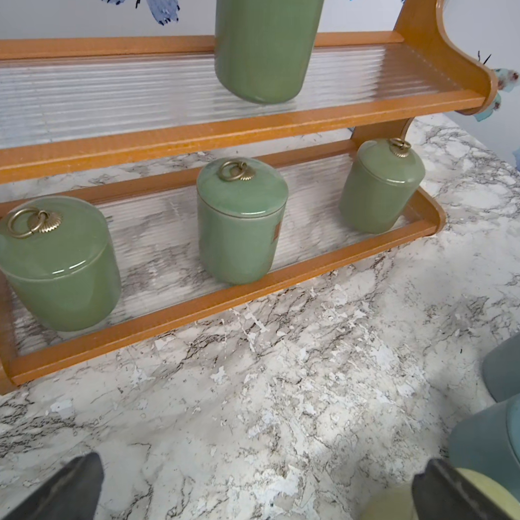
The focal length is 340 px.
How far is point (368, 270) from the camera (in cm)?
40.2
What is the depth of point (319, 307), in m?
0.359
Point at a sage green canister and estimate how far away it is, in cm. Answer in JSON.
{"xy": [268, 8], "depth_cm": 21.7}
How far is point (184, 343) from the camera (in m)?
0.314
